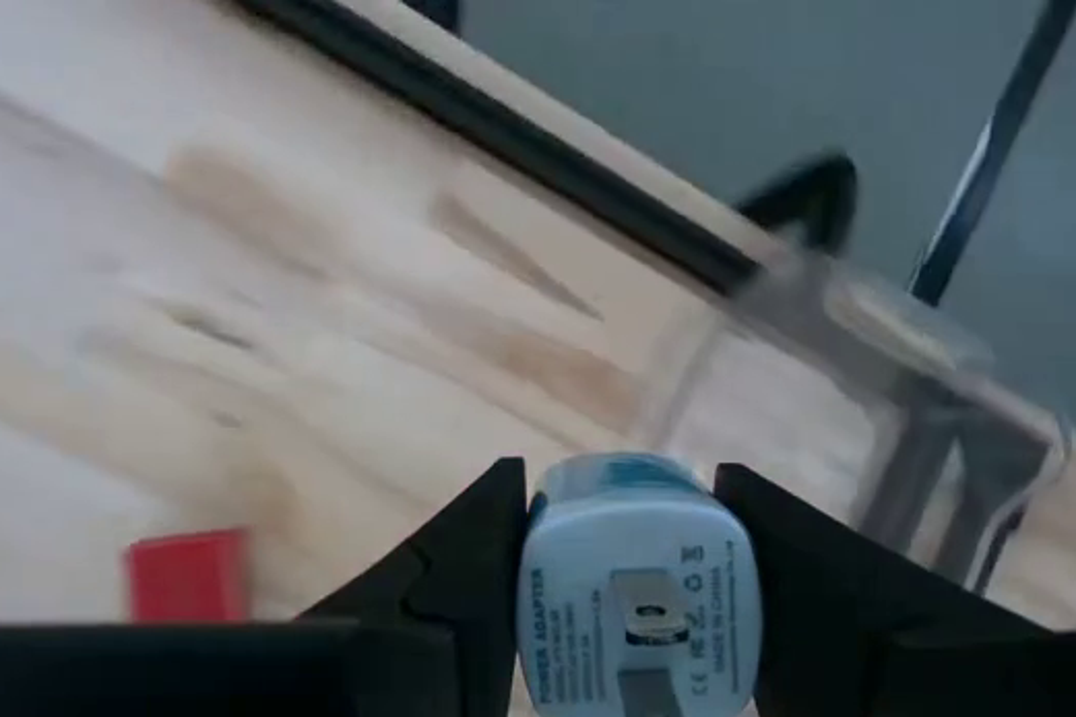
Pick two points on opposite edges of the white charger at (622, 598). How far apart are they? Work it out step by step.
Physical span ~ 2.8 cm
Edge pixels: (519, 598), (758, 598)
Span in pixels = 758 - 519 = 239 px
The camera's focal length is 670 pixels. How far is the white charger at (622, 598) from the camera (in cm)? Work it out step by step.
Distance from the camera = focal length * physical span / span in pixels = 670 * 2.8 / 239 = 7.8 cm
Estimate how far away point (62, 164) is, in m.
0.308
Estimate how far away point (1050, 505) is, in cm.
40.6
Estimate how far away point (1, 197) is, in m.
0.303
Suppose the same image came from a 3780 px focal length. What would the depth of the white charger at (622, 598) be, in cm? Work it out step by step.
Distance from the camera = focal length * physical span / span in pixels = 3780 * 2.8 / 239 = 44.3 cm
